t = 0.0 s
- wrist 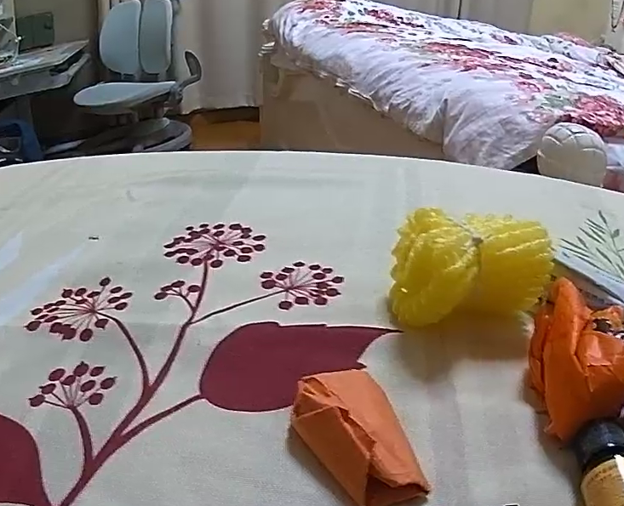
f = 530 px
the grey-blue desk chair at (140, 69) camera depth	2.25 m.
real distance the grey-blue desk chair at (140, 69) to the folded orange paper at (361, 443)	2.44 m.
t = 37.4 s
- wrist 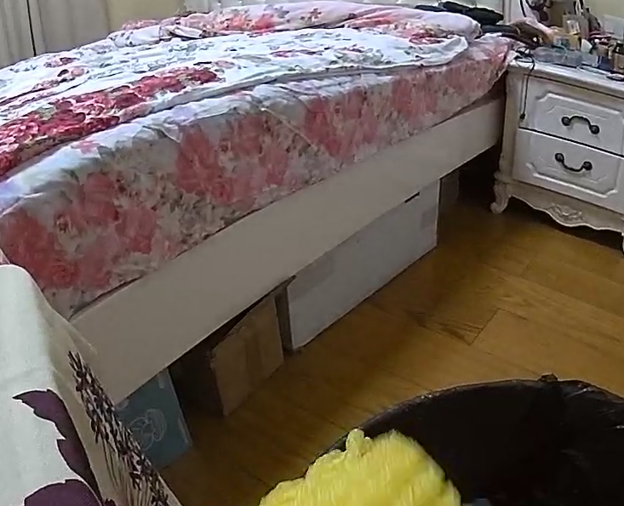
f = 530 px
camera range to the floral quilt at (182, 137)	0.69 m.
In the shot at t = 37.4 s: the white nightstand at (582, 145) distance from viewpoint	1.45 m.
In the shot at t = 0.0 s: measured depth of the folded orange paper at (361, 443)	0.15 m.
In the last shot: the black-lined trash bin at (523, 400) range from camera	0.27 m.
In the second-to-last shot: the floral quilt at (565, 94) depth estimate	0.74 m.
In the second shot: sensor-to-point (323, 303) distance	1.17 m.
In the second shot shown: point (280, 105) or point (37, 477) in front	Point (37, 477).
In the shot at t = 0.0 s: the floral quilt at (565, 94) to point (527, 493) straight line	0.76 m.
